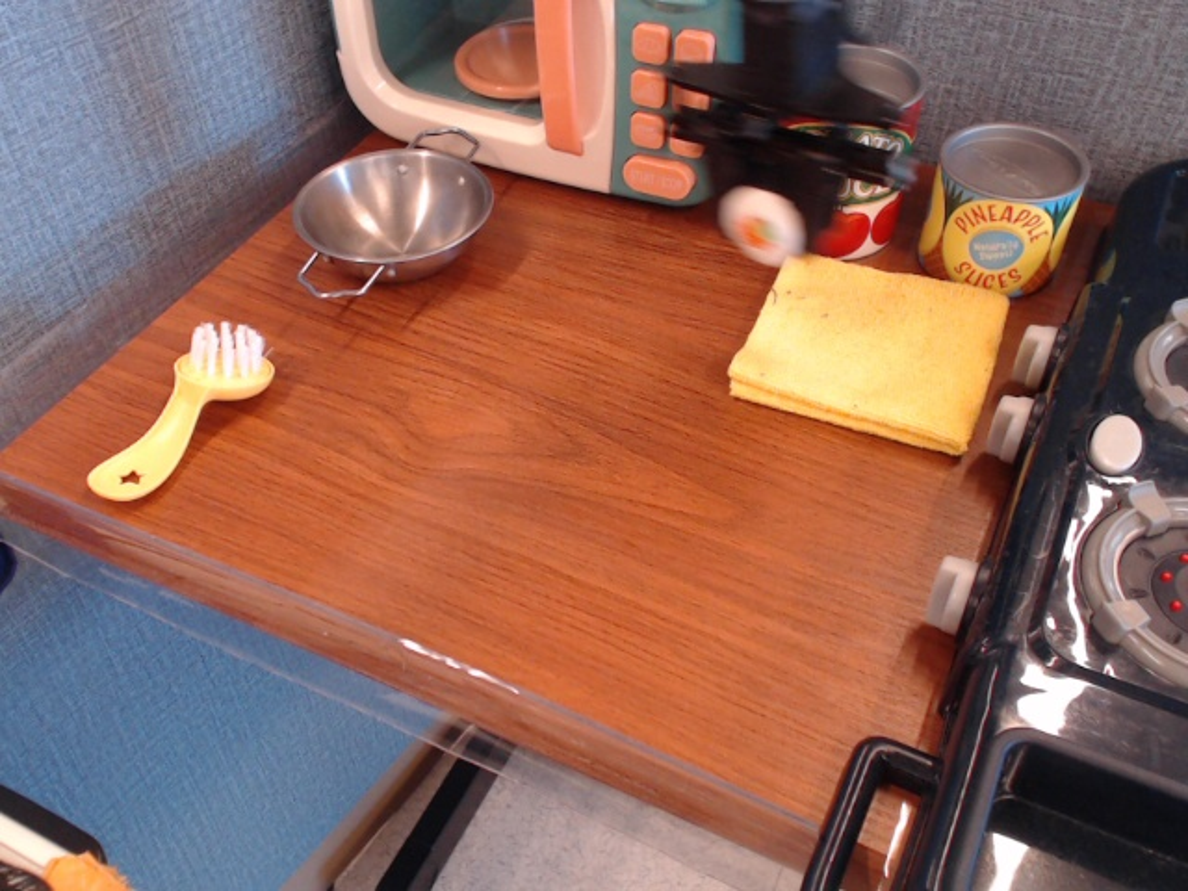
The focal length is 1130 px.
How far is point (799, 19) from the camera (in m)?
0.40
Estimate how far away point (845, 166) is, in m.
0.42
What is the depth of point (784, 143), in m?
0.44
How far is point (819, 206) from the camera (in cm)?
43.9
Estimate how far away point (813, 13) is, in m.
0.39
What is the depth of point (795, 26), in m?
0.40
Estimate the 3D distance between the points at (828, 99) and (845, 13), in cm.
3.0
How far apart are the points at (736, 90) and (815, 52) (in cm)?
4.0
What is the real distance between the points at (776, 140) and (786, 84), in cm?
3.0
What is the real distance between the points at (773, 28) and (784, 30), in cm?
0.4
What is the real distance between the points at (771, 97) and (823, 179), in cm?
3.6
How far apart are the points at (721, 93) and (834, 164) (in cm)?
5.3
